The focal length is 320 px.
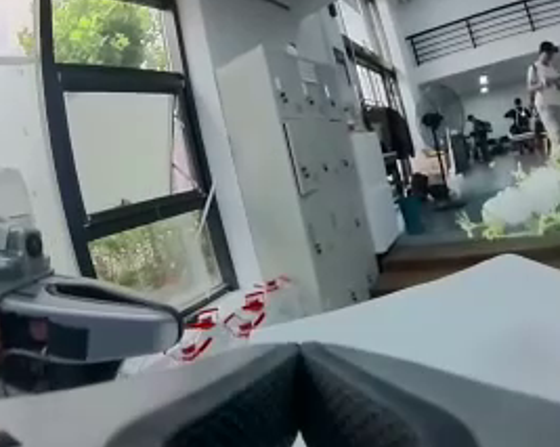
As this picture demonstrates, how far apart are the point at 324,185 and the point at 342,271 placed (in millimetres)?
583

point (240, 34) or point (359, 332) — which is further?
point (240, 34)

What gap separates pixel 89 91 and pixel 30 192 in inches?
25.61

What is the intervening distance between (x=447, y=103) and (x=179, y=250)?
327.6 cm

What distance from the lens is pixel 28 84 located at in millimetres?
1320

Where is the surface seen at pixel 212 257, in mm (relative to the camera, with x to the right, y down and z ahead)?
(-482, 245, 2270)

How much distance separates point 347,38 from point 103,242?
148.95 inches

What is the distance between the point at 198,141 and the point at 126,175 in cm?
54.0

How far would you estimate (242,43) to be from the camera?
2.136 m

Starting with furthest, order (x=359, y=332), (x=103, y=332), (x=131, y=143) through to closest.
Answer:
(x=131, y=143)
(x=359, y=332)
(x=103, y=332)

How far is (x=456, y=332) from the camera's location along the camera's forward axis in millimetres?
519

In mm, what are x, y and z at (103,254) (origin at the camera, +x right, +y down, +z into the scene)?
(-984, 191, 1667)

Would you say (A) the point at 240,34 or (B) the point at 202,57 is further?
(A) the point at 240,34

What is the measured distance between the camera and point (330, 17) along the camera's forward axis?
133.44 inches

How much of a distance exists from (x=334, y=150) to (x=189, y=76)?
114.2cm

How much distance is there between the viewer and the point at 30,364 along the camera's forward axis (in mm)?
167

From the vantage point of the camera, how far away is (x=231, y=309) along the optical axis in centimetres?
161.7

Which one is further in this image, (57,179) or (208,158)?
(208,158)

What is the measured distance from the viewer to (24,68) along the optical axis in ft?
4.243

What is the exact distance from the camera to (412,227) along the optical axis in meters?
2.962

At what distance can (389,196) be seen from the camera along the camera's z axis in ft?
9.049

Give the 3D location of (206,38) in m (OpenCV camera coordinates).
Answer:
(-0.501, -1.208, 1.856)

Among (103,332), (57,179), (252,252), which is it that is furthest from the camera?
(252,252)
